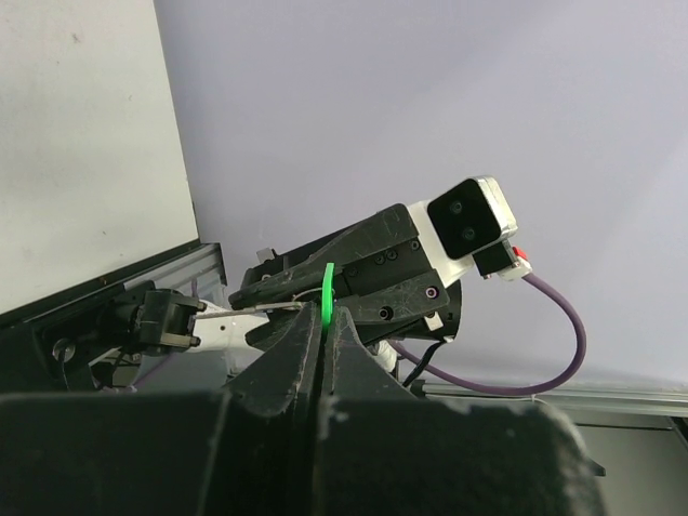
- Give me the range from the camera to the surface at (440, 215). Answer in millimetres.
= 266
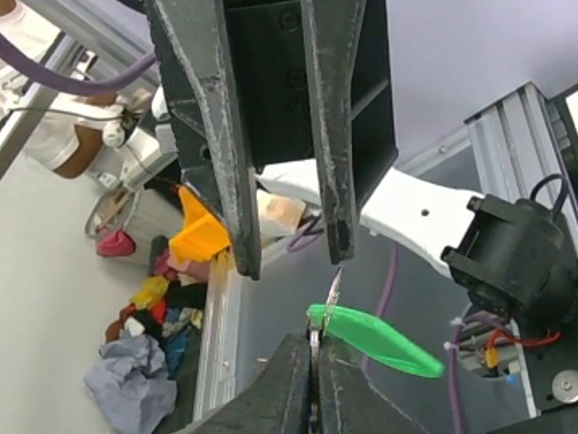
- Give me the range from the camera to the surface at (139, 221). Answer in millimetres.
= 2809
